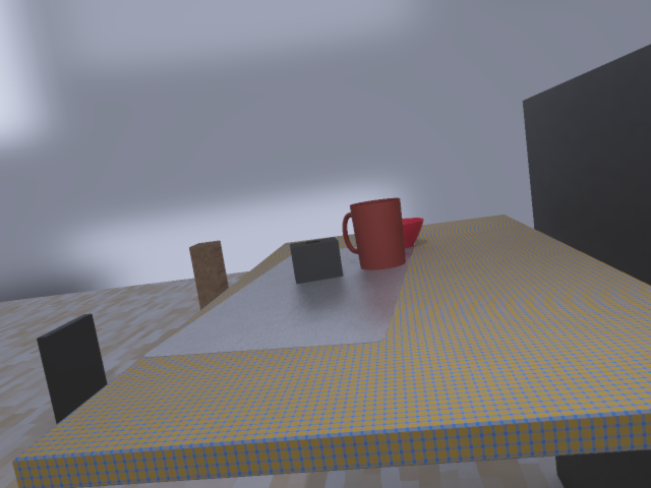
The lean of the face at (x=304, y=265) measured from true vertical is 0 deg.
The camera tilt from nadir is 82 deg.
